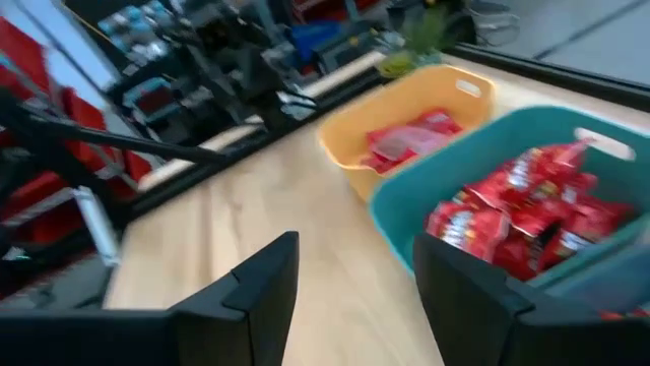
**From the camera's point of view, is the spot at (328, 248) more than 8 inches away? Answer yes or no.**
Yes

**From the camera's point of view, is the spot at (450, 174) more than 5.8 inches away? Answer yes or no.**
Yes

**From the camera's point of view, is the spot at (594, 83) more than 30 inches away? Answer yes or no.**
No

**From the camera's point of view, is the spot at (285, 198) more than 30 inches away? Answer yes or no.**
No

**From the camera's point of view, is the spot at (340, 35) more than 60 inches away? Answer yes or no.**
Yes

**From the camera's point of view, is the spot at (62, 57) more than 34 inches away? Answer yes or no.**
Yes

